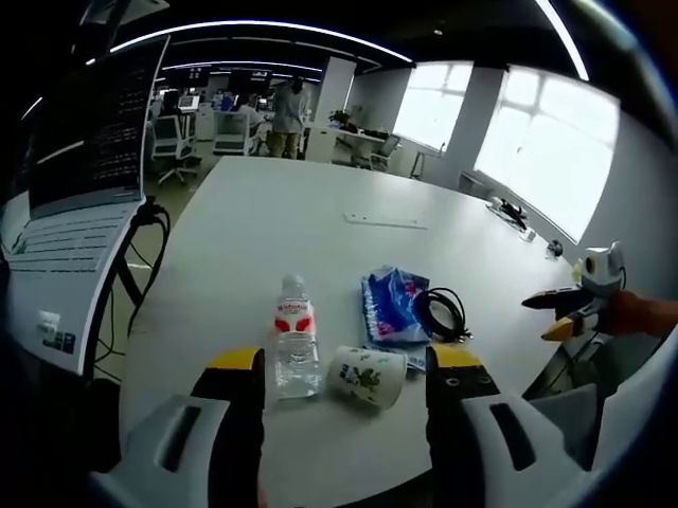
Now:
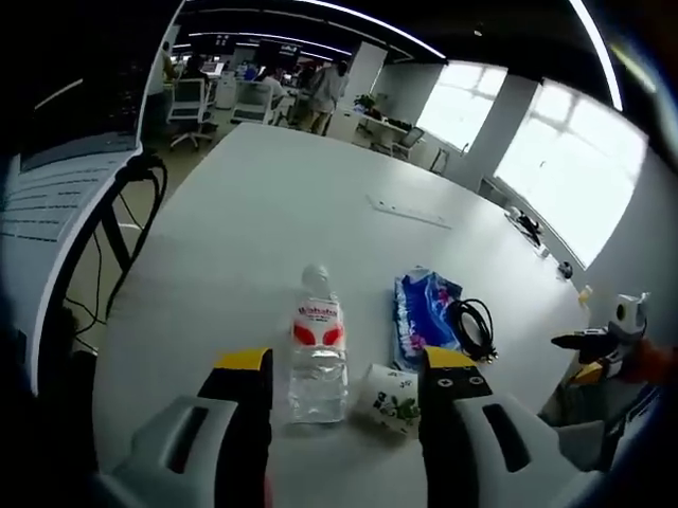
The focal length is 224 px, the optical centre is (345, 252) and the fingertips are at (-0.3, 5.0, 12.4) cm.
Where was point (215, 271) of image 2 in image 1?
[213, 289]
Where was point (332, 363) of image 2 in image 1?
[305, 345]
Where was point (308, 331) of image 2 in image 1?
[285, 322]
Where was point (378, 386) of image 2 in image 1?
[342, 360]
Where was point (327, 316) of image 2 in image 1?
[299, 310]
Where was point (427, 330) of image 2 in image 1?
[392, 318]
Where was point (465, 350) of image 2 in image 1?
[436, 334]
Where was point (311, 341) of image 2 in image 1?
[287, 328]
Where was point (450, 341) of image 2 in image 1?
[411, 324]
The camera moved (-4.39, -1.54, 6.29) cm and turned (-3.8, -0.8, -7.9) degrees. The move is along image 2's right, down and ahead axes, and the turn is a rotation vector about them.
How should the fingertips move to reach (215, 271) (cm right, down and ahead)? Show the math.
Match in image 1: (213, 289)
Lens distortion: significant, but it mostly cancels in the depth
Without the rotation = (213, 289) rotated by (3.8, 0.8, 7.9) degrees = (215, 256)
Disparity in y = 256 - 271 = -15 px
Pixels from centre = 256 - 252 = 4 px
Depth = (focal length · move down - pixels from centre · move ahead) / disparity = (224 · (-1.54) - 4 · 6.29) / (-15) = (-344.96 - 25.16) / (-15) = -370.12 / (-15) = 24.7 cm
Right of the camera ≈ -16.4 cm
Down from the camera ≈ 2.4 cm
From the fingertips = (right, down, depth) - fingertips = (-16.4, 2.4, 24.7) - (-0.3, 5.0, 12.4) = (-16.1, -2.6, 12.3) cm
Would the fingertips close on that exact spot? no
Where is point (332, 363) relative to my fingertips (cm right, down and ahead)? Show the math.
Match in image 1: (305, 345)
Lens distortion: small
Without the rotation = (305, 345) rotated by (3.8, 0.8, 7.9) degrees = (298, 322)
Disparity in y = 322 - 363 = -41 px
Pixels from centre = 322 - 252 = 70 px
Depth = (focal length · move down - pixels from centre · move ahead) / disparity = (224 · (-1.54) - 70 · 6.29) / (-41) = (-344.96 - 440.3) / (-41) = -785.26 / (-41) = 19.2 cm
Right of the camera ≈ -1.3 cm
Down from the camera ≈ 10.5 cm
From the fingertips = (right, down, depth) - fingertips = (-1.3, 10.5, 19.2) - (-0.3, 5.0, 12.4) = (-1.0, 5.5, 6.8) cm
Would the fingertips close on that exact spot? no
